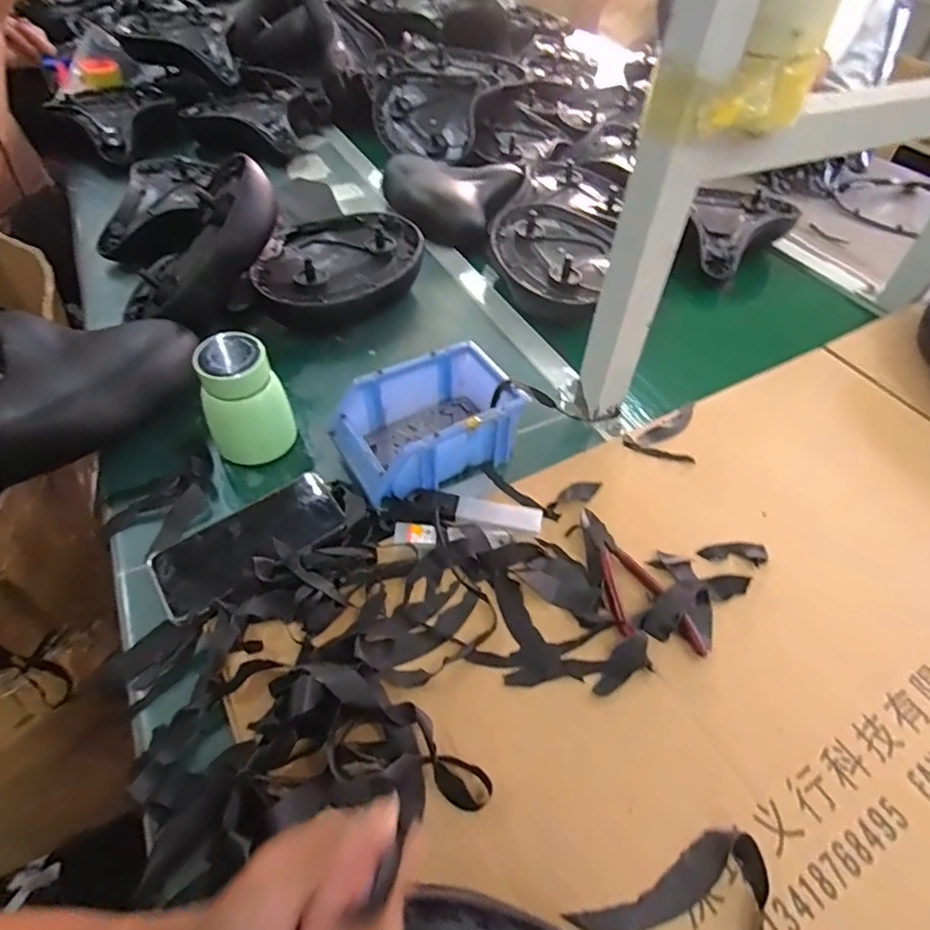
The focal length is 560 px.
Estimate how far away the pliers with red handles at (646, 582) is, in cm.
48.1
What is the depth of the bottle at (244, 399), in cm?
55.5
